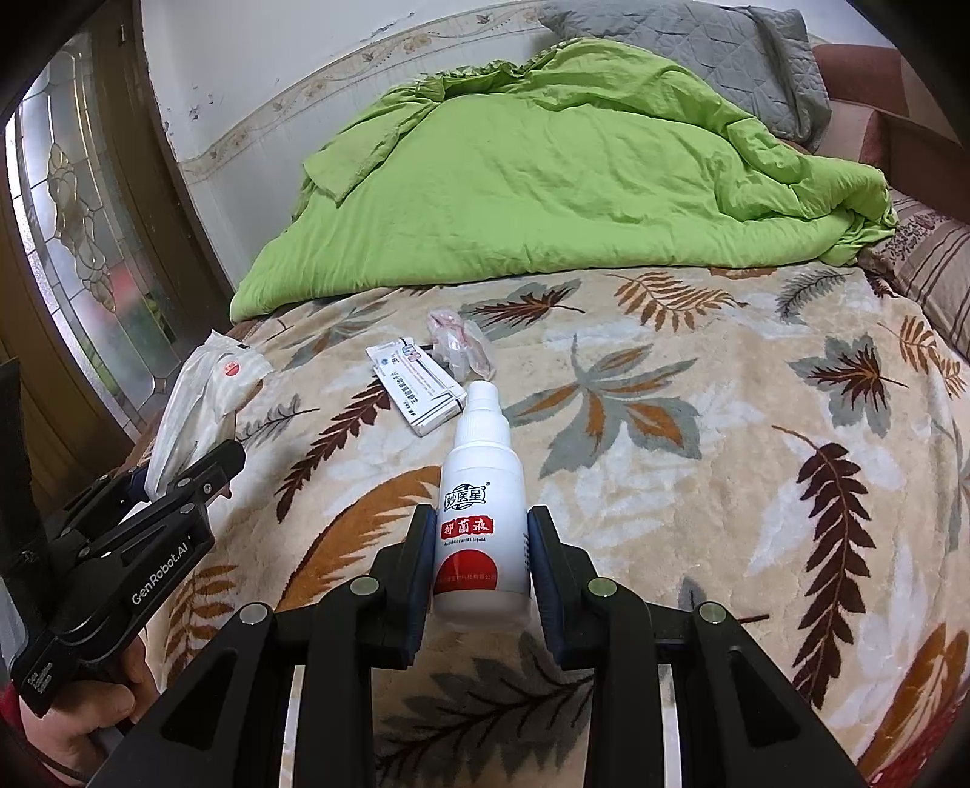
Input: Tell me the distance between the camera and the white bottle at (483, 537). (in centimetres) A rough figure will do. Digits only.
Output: 10
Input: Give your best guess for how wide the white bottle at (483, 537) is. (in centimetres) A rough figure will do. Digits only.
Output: 3
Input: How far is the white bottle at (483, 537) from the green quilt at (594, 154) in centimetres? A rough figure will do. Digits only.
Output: 61
